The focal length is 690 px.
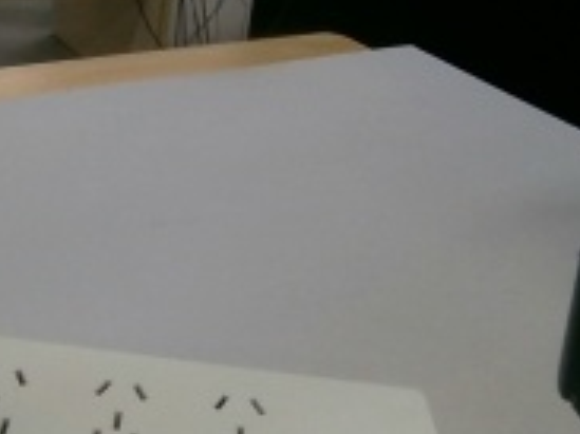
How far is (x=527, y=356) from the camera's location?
362mm

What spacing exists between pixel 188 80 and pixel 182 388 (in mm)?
353

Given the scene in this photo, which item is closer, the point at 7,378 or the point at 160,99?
the point at 7,378

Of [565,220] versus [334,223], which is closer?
[334,223]

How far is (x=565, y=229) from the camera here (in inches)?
19.06

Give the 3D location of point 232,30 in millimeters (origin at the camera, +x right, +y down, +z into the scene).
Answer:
(-161, -507, 1883)

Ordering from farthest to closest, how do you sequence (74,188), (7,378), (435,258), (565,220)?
(565,220) > (435,258) > (74,188) > (7,378)

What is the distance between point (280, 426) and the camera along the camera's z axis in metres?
0.252

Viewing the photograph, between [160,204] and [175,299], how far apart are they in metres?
0.085

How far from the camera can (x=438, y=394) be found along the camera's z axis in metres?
0.323

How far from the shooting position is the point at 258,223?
15.98 inches

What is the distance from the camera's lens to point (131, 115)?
48.2 centimetres

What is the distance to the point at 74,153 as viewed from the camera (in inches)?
16.67

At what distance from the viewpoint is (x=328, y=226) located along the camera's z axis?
0.419m

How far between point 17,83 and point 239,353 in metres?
0.331

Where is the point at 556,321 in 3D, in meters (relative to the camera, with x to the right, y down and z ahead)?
(0.140, 0.057, 0.394)

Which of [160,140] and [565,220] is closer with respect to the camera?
[160,140]

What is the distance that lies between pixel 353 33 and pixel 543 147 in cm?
90.8

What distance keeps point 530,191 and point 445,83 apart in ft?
0.633

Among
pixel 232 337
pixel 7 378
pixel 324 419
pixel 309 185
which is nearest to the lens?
pixel 7 378

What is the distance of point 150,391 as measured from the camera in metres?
0.249

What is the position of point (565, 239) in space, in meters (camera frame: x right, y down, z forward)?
(0.173, 0.015, 0.473)

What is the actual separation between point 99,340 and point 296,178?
0.663ft
